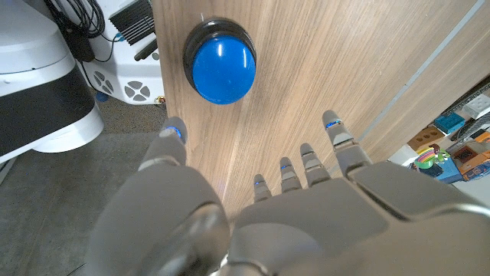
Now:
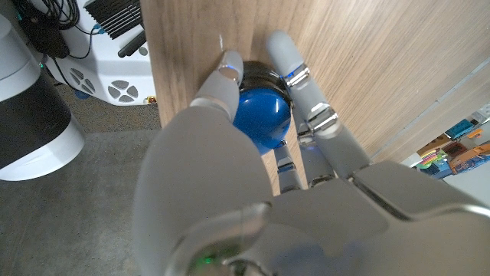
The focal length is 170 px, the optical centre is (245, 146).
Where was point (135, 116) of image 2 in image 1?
[146, 119]
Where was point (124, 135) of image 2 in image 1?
[136, 136]
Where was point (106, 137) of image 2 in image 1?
[120, 138]
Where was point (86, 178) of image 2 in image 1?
[100, 173]
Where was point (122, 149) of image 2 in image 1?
[134, 149]
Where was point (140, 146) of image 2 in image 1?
[150, 147]
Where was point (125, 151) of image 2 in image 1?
[136, 151]
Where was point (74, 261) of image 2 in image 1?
[87, 246]
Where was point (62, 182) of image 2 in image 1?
[79, 176]
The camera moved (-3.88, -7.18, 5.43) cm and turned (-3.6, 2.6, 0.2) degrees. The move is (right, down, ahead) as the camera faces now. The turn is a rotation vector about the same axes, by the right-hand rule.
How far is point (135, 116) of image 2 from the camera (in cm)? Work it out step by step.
Same point in image 1: (146, 119)
Lens distortion: small
With the camera's turn undone = (146, 119) rotated by (3.6, -2.6, -0.2) degrees = (134, 107)
Shift in y = 107 - 116 = -9 px, too small to triangulate
Depth by eye: about 113.5 cm
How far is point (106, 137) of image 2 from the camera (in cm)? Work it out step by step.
Same point in image 1: (120, 138)
Lens distortion: small
With the camera's turn undone = (120, 138) rotated by (3.6, -2.6, -0.2) degrees = (107, 127)
Shift in y = 127 - 137 = -10 px
Pixels from centre = 127 - 146 = -19 px
Depth = (focal length * move down - pixels from centre * move ahead) / shift = (170 * (-7.18) - (-19) * 5.43) / (-10) = (-1220.6 - (-103.17)) / (-10) = -1117.43 / (-10) = 111.7 cm
